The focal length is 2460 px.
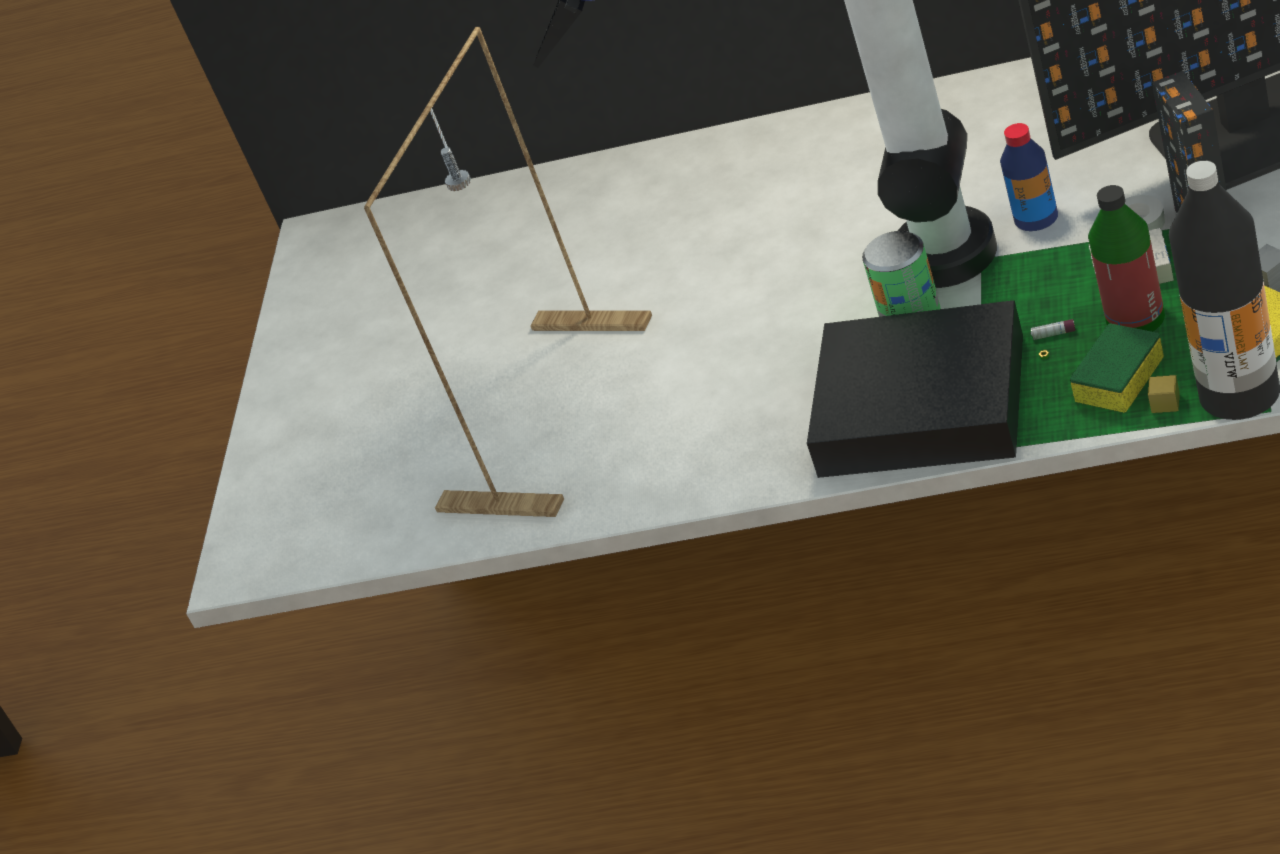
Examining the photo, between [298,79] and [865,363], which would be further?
[298,79]

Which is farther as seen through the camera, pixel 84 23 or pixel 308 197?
pixel 84 23

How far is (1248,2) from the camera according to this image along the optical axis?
2.927m

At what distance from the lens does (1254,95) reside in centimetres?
302.2

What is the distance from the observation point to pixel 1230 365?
2.638 m

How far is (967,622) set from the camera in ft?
11.820

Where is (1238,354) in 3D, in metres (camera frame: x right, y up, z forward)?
(0.638, 0.077, 2.627)

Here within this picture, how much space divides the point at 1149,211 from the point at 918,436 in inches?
18.58

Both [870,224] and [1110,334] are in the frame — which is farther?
[870,224]

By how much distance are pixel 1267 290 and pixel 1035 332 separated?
26.7 cm

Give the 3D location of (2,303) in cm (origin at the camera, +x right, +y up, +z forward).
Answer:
(-129.5, 25.1, 500.4)

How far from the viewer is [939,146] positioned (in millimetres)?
2902

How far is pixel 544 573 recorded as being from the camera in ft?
12.931

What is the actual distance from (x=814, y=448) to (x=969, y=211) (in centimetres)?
44.1

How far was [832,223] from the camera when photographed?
124.39 inches

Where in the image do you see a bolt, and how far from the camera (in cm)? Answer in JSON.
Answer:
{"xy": [456, 175], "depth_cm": 281.3}

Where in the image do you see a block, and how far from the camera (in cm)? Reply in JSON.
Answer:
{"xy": [1163, 394], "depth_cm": 271.1}

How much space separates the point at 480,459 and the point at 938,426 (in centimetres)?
53.9

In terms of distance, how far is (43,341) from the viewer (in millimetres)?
4857
